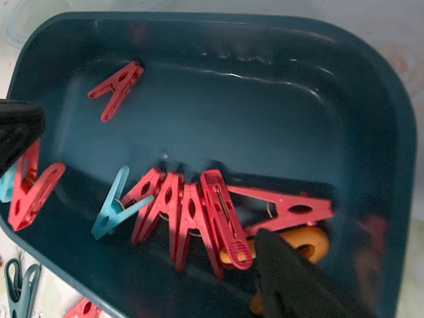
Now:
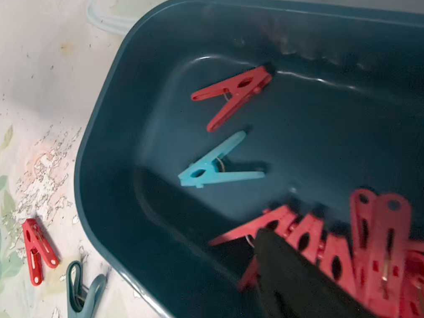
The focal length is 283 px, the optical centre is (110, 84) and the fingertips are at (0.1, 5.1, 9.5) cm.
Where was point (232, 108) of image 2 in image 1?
[117, 99]
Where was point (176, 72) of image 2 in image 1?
[76, 76]
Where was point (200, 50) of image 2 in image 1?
[93, 56]
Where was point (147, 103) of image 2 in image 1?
[57, 107]
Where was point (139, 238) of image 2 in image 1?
[59, 225]
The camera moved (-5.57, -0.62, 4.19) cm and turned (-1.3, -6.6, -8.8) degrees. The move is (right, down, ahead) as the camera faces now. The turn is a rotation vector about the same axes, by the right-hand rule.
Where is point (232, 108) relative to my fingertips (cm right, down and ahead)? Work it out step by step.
In image 1: (117, 99)
Lens distortion: small
Corrected for the turn = (117, 99) rotated by (1.3, 6.6, 8.8) degrees = (148, 96)
Shift in x = 148 - 232 = -84 px
Pixels from centre = 148 - 110 = 38 px
Depth = (focal length * move right - pixels from centre * move ahead) / shift = (283 * (-5.57) - 38 * 4.19) / (-84) = (-1576.31 - 159.22) / (-84) = -1735.53 / (-84) = 20.7 cm
Right of the camera: about 8.9 cm
Down from the camera: about 1.6 cm
Offset = (right, down, depth) - fingertips = (8.9, 1.6, 20.7) - (0.1, 5.1, 9.5) = (8.8, -3.5, 11.2) cm
Between the fingers? no
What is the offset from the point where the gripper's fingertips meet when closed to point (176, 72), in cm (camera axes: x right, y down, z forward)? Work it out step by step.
In image 1: (76, 76)
Lens distortion: small
Corrected for the turn = (76, 76) rotated by (1.3, 6.6, 8.8) degrees = (111, 67)
Shift in x = 111 - 176 = -65 px
Pixels from centre = 111 - 110 = 1 px
Depth = (focal length * move right - pixels from centre * move ahead) / shift = (283 * (-5.57) - 1 * 4.19) / (-65) = (-1576.31 - 4.19) / (-65) = -1580.5 / (-65) = 24.3 cm
Right of the camera = (x - centre x) * depth / focal length = (176 - 110) * 24.3 / 283 = 5.7 cm
Down from the camera = (y - centre y) * depth / focal length = (72 - 84) * 24.3 / 283 = -1.0 cm
Offset = (right, down, depth) - fingertips = (5.7, -1.0, 24.3) - (0.1, 5.1, 9.5) = (5.6, -6.1, 14.8) cm
Between the fingers? no
